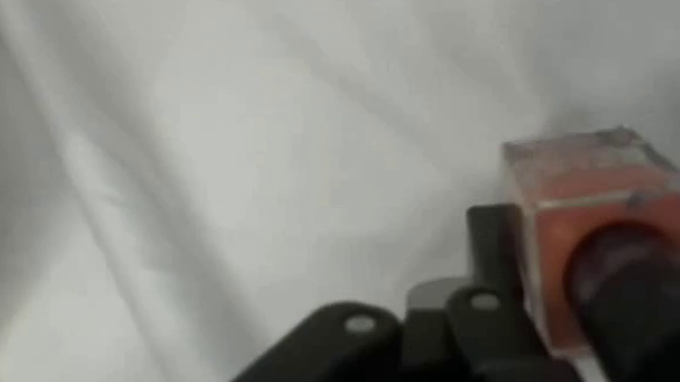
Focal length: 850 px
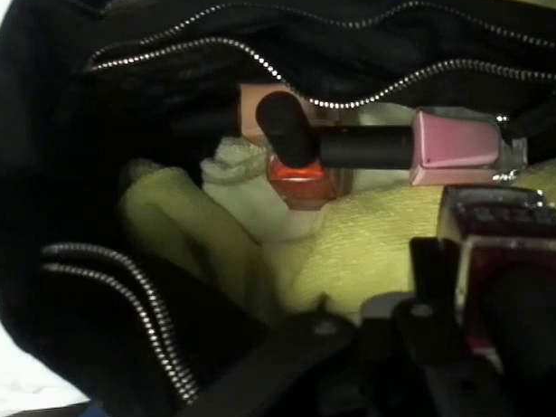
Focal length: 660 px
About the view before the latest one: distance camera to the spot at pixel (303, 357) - 11.4 cm
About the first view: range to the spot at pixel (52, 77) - 21.5 cm
